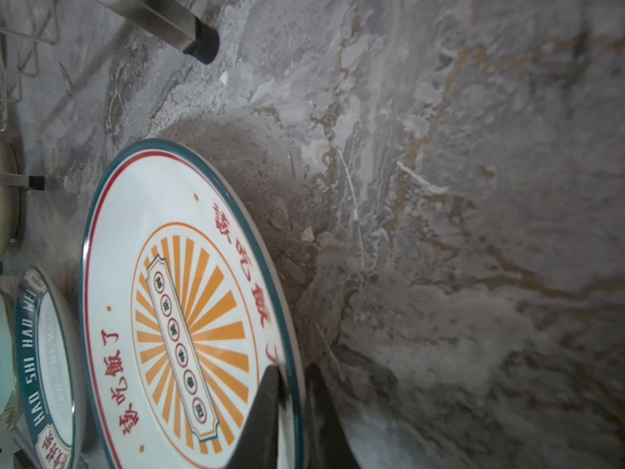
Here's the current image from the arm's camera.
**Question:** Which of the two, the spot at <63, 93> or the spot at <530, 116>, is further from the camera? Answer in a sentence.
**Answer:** It would be the spot at <63, 93>.

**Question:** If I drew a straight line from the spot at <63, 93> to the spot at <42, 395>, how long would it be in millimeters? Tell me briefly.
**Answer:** Around 322 mm.

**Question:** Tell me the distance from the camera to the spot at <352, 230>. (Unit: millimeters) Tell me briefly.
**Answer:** Looks like 99 mm.

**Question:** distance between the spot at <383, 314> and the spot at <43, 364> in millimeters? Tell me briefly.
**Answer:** ~415 mm

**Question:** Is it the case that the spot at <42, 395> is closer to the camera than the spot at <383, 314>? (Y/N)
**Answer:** N

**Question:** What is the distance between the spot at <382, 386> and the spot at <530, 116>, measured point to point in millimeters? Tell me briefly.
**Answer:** Straight line: 89 mm.

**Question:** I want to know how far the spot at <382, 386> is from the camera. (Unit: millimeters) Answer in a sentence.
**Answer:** I'd say 96 mm.

